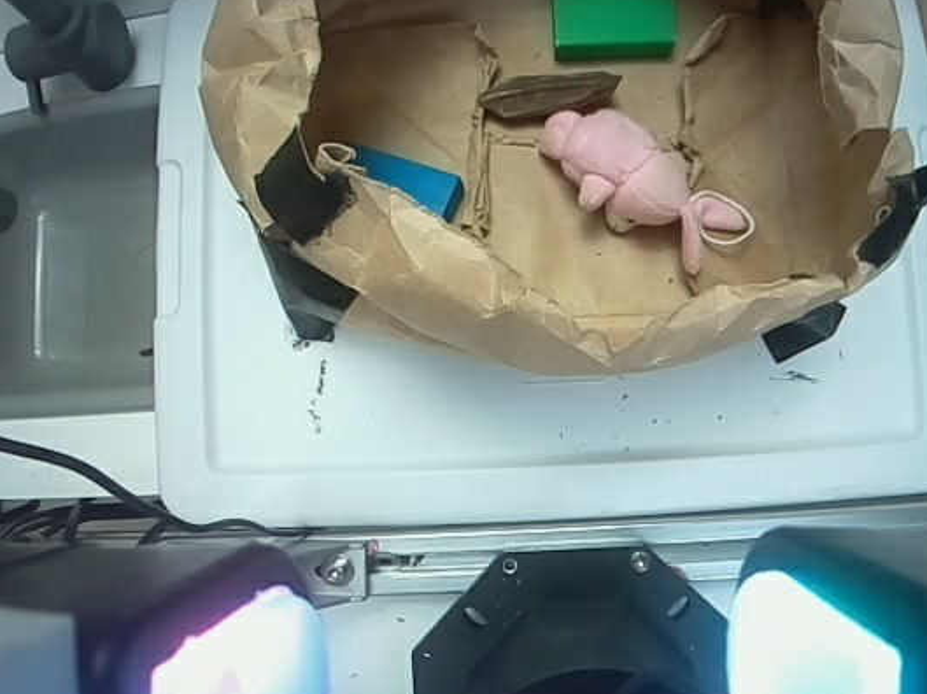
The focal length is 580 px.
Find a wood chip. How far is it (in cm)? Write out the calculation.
Location: (552, 93)
Edges: (477, 103), (615, 89)
Apparent size = sqrt((615 - 477)**2 + (103 - 89)**2) = 139 px
Actual size ~ 6.8 cm
Depth = focal length * actual size / apparent size = 580 * 6.8 / 139 = 28.4 cm
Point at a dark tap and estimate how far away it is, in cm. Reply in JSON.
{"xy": [58, 28], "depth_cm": 26.8}
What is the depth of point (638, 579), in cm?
25.7
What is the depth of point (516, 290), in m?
0.163
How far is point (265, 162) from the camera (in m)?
0.174
